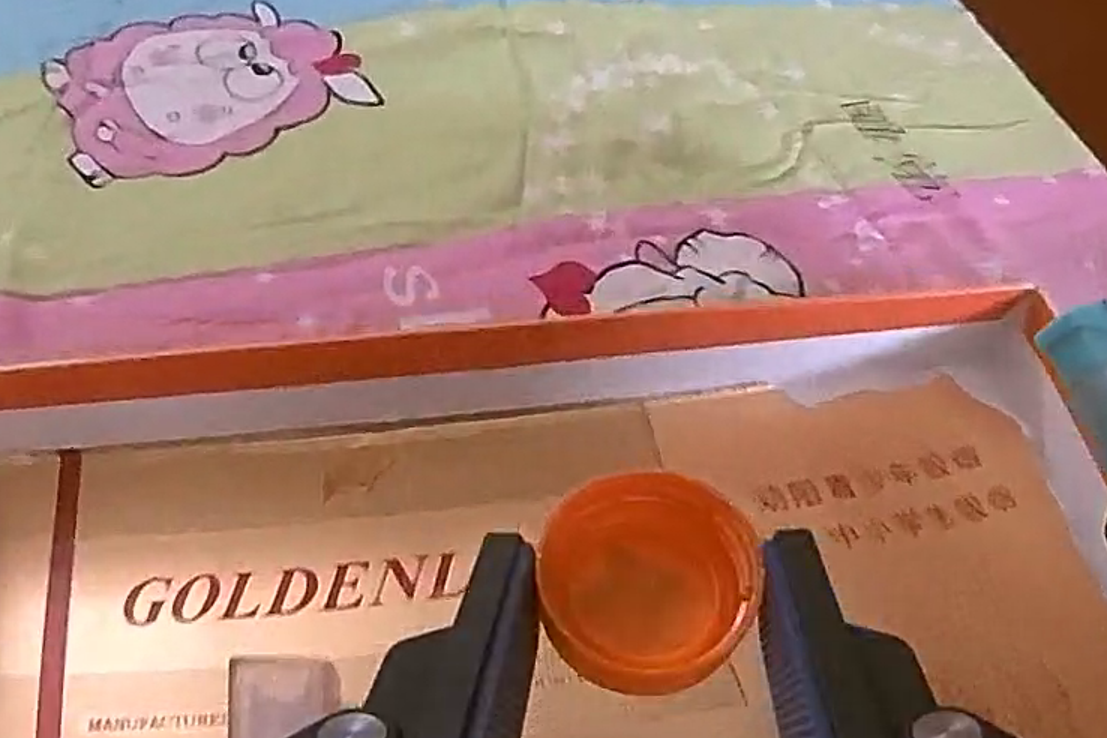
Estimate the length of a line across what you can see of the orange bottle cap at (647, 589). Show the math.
Real size: about 3.0 cm
Opposite edges: (647, 473), (647, 693)
Size in the image = 693 - 473 = 220 px
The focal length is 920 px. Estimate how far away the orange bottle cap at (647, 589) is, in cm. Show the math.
Depth = focal length * real size / size in the image = 920 * 3.0 / 220 = 12.5 cm
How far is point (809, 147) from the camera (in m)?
0.328
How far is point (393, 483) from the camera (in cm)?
20.6
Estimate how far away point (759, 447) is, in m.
0.231
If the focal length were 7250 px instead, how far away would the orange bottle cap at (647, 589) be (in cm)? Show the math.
Depth = focal length * real size / size in the image = 7250 * 3.0 / 220 = 98.9 cm
